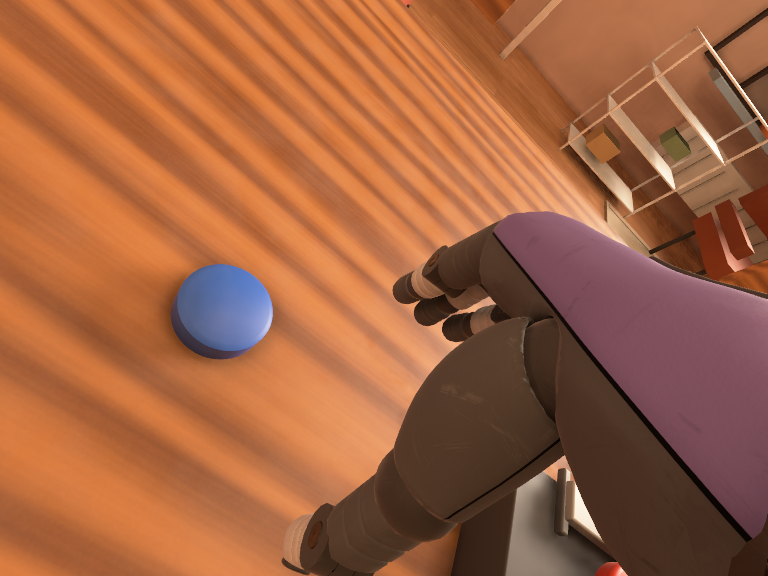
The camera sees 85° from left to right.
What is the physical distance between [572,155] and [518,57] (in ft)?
3.158

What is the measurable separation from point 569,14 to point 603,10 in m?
0.238

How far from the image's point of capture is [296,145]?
394 millimetres

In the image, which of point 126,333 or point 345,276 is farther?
point 345,276

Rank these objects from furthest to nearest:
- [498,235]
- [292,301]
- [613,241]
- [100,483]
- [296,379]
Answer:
[292,301] → [296,379] → [100,483] → [498,235] → [613,241]

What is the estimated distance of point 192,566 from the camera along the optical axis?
21.8 centimetres

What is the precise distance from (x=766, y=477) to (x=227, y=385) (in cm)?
26.6

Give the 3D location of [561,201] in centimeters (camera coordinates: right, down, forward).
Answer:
(30.4, -14.8, 71.9)

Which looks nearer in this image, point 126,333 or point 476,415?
point 476,415

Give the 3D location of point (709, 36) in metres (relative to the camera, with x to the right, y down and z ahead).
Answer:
(2.395, -1.850, 3.087)

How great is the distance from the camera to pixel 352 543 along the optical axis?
4.06 inches

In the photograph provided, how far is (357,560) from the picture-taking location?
4.16 inches

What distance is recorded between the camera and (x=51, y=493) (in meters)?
0.198

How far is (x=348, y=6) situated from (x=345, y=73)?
0.477 ft

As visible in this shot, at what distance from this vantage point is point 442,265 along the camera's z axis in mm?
159

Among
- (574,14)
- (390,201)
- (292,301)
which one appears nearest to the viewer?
(292,301)

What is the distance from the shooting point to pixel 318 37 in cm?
49.1

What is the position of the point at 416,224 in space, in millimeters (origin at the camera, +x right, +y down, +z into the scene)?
(35, -68, 452)

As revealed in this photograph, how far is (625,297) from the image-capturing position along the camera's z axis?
6.9 cm

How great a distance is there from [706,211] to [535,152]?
3844 mm

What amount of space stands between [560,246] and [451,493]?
0.058 meters

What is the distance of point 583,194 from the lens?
9.772ft

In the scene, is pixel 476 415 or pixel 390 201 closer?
pixel 476 415
